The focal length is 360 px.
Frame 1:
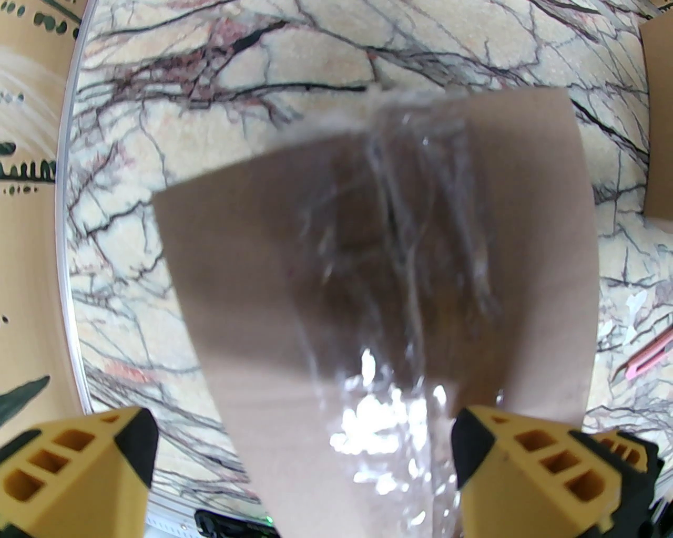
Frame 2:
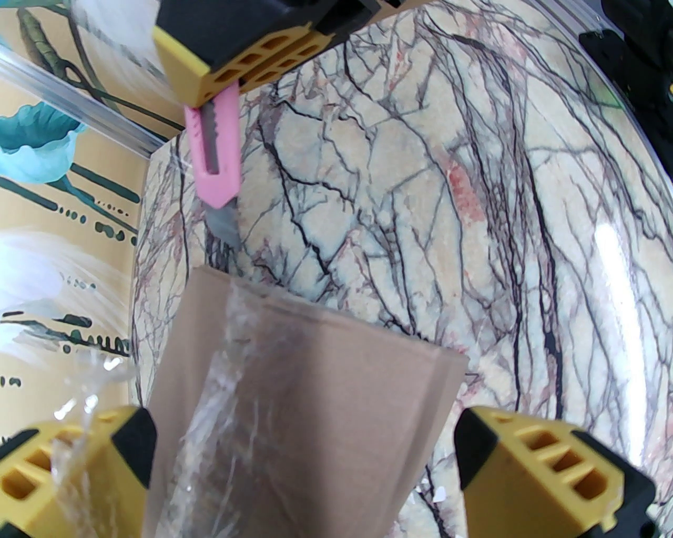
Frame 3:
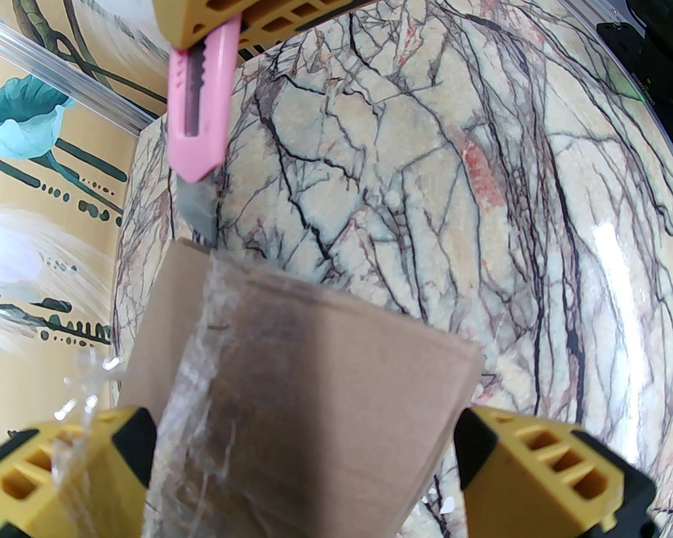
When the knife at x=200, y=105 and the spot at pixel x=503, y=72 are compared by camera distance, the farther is the spot at pixel x=503, y=72.
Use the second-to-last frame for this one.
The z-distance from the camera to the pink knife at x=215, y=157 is 6 inches.
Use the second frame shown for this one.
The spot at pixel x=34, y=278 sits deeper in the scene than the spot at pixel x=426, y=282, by 5 inches.
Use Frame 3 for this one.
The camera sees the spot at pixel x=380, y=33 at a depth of 14 inches.
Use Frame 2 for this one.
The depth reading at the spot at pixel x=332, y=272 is 13 inches.
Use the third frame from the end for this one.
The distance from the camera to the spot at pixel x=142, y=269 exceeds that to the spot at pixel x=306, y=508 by 7 inches.
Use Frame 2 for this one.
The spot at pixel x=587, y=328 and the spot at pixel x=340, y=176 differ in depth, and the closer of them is the spot at pixel x=587, y=328.
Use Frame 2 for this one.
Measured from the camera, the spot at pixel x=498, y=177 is 10 inches away.
